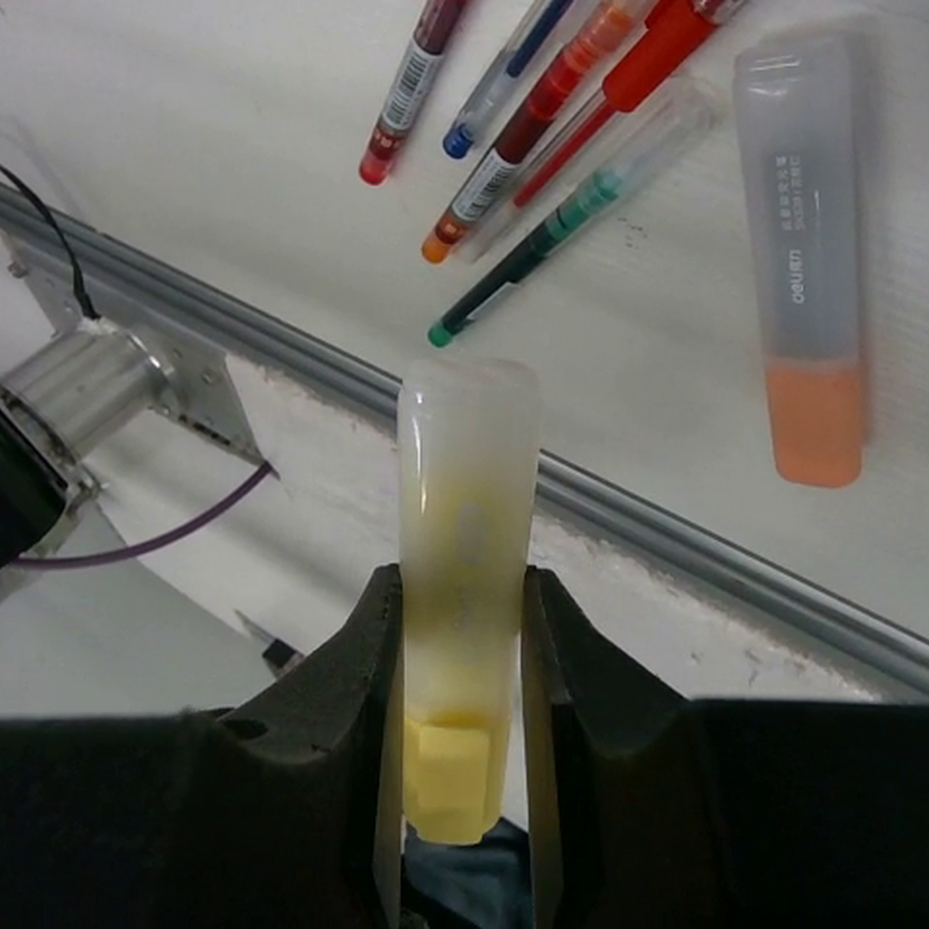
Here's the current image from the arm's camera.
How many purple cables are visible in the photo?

One purple cable.

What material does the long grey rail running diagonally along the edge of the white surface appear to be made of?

The rail appears to be made of metal.

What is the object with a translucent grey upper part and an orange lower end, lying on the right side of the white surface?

It appears to be a highlighter pen.

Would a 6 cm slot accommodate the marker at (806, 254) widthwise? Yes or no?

yes

